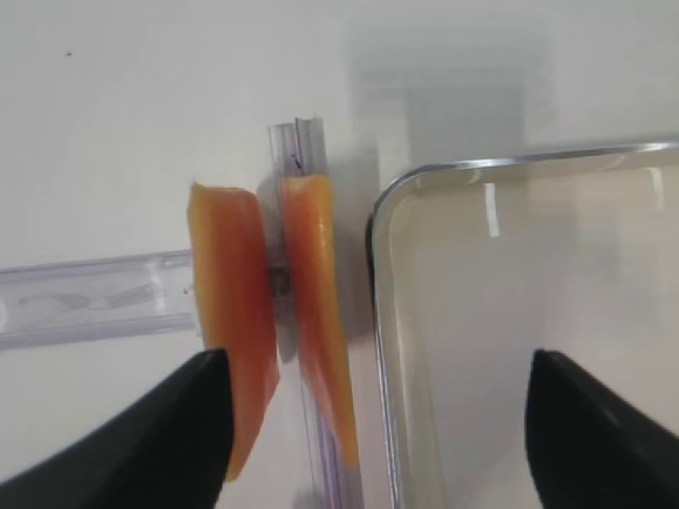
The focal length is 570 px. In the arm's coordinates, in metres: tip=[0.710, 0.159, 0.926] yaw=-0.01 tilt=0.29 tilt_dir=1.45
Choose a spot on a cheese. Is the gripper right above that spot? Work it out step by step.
Cheese: at (236, 314)
Spot straight below the gripper: (366, 276)
Error right in the picture ≈ -0.040 m
Error up in the picture ≈ 0.003 m
Picture right, in the arm's axes = (cos(yaw), sin(yaw)) = (cos(-0.01), sin(-0.01)) = (1.000, -0.010)
Picture up, in the arm's axes = (-sin(yaw), cos(yaw)) = (0.010, 1.000)
Move = error right × picture right + error up × picture up = -0.040 × (1.000, -0.010) + 0.003 × (0.010, 1.000) = (-0.040, 0.003) m
New position = tip + move = (0.710, 0.159) + (-0.040, 0.003) = (0.670, 0.162) m
Length of the move = √((-0.040)² + 0.003²) = 0.040 m
Lined up (within 0.02 m)? 0.040 ≥ 0.02, so no
